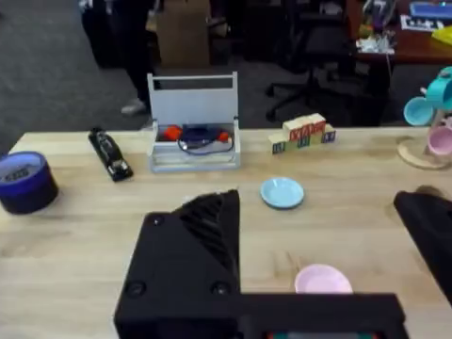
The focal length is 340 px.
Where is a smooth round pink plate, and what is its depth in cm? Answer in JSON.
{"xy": [319, 279], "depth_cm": 50.0}
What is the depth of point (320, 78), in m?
2.89
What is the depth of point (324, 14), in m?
2.02
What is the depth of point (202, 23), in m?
2.98
